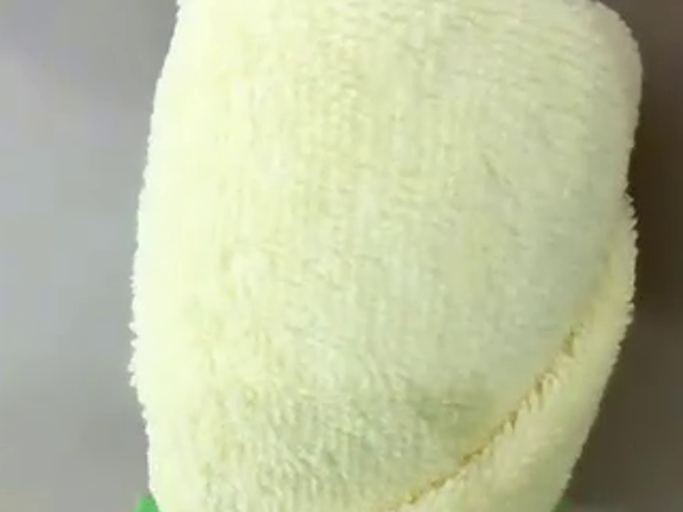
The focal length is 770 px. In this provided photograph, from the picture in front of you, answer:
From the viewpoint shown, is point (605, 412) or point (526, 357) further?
point (605, 412)

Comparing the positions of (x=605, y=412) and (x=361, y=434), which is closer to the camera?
(x=361, y=434)

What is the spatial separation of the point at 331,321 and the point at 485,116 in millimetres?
33

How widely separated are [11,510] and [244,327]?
0.235m

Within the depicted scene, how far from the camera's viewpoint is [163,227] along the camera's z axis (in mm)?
109

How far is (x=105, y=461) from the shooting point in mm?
240

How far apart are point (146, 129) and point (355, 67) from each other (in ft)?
0.435

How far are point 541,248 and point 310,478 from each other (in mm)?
43

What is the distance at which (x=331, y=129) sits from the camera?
0.322ft

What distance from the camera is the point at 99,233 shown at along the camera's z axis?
0.757 feet

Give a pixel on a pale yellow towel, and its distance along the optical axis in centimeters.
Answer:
(383, 363), 9.9 centimeters

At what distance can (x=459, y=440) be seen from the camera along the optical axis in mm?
100

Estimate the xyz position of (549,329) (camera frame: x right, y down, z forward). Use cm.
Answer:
(2.8, 1.0, 10.0)

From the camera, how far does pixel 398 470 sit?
0.100 metres

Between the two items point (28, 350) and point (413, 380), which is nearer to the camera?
point (413, 380)

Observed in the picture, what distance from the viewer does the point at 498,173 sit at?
95mm

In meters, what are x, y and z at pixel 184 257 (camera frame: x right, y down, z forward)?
(-0.022, 0.000, 0.107)

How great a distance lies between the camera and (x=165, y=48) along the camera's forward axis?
20.9 centimetres
